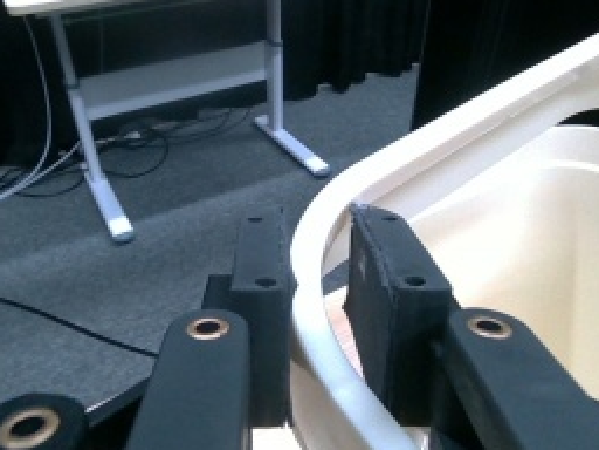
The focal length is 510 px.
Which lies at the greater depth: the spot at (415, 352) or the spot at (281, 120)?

The spot at (281, 120)

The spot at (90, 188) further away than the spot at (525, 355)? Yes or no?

Yes

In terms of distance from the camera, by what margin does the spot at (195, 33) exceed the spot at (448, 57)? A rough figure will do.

43 centimetres

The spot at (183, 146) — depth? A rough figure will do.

200 centimetres

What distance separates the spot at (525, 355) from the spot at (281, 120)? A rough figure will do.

203 centimetres

